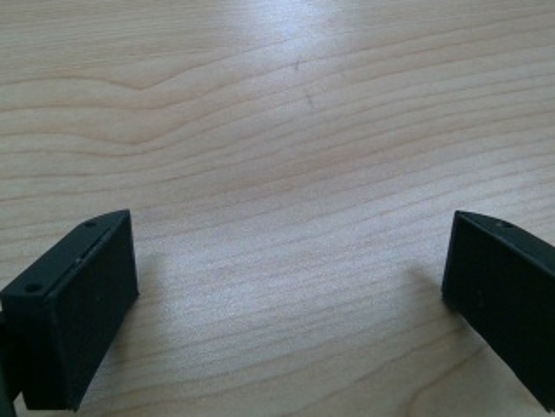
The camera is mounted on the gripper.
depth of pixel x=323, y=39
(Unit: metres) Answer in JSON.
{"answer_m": 0.149}
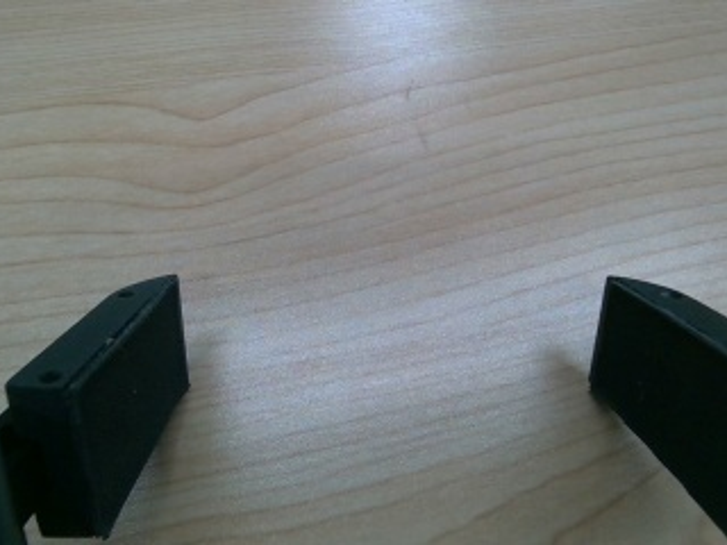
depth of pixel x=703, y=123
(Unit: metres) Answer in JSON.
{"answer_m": 0.137}
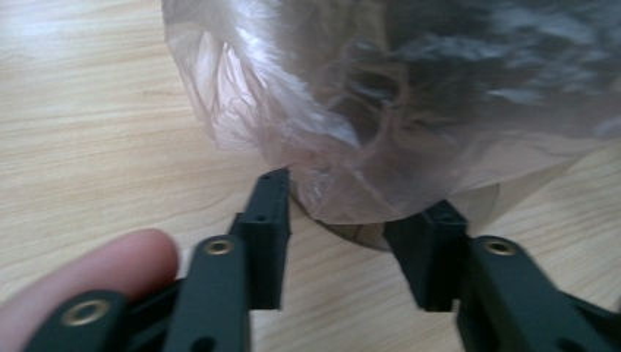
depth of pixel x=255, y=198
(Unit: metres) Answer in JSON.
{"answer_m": 0.086}
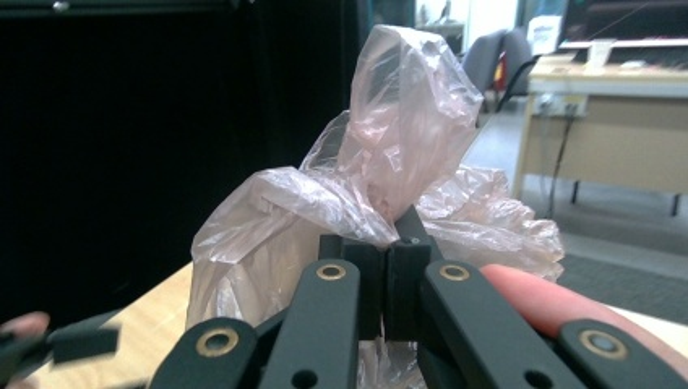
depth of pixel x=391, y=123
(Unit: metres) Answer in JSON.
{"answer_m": 0.110}
